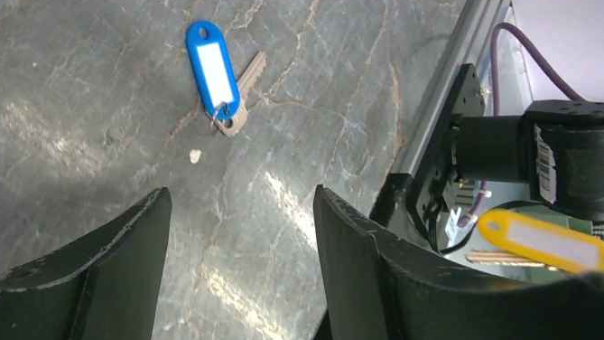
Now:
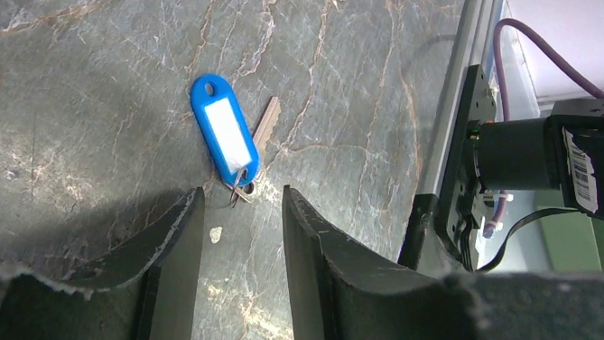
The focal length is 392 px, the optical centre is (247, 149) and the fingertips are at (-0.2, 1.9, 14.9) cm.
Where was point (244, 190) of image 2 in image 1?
[224, 124]
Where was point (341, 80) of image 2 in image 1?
[327, 50]
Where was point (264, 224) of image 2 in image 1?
[239, 158]
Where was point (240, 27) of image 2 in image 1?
out of view
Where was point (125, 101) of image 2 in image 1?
[130, 29]
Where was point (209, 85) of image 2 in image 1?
[203, 30]
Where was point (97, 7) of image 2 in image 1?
out of view
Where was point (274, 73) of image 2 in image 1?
[264, 32]
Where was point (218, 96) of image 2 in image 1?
[210, 40]
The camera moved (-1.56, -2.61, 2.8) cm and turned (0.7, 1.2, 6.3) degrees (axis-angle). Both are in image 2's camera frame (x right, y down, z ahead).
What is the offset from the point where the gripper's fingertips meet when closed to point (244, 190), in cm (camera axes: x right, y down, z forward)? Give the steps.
In image 1: (224, 124)
Lens distortion: small
Without the rotation = (224, 124) rotated by (-0.7, -1.2, -6.3) degrees = (213, 132)
Shift in y = 132 − 190 = -58 px
Pixels from centre = 132 − 149 = -17 px
Depth = (focal length × move down − pixels from centre × move ahead) / shift = (392 × (-2.61) − (-17) × 2.8) / (-58) = (-1023.12 − (-47.6)) / (-58) = -975.52 / (-58) = 16.8 cm
Right of the camera = (x − centre x) × depth / focal length = (244 − 247) × 16.8 / 392 = -0.1 cm
Down from the camera = (y − centre y) × depth / focal length = (190 − 149) × 16.8 / 392 = 1.8 cm
From the fingertips = (right, down, depth) − fingertips = (-0.1, 1.8, 16.8) − (-0.2, 1.9, 14.9) = (0.1, -0.1, 1.9) cm
Would closing now pinch that exact spot? maybe
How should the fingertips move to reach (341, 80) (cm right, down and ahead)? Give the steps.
In image 1: (327, 50)
Lens distortion: small
Without the rotation = (327, 50) rotated by (-0.7, -1.2, -6.3) degrees = (307, 48)
Shift in x = 307 − 341 = -34 px
Pixels from centre = 307 − 247 = 60 px
Depth = (focal length × move right − pixels from centre × move ahead) / shift = (392 × (-1.56) − 60 × 2.8) / (-34) = (-611.52 − 168) / (-34) = -779.52 / (-34) = 22.9 cm
Right of the camera = (x − centre x) × depth / focal length = (341 − 247) × 22.9 / 392 = 5.5 cm
Down from the camera = (y − centre y) × depth / focal length = (80 − 149) × 22.9 / 392 = -4.0 cm
From the fingertips = (right, down, depth) − fingertips = (5.5, -4.0, 22.9) − (-0.2, 1.9, 14.9) = (5.7, -5.9, 8.0) cm
Would closing now pinch that exact spot? no
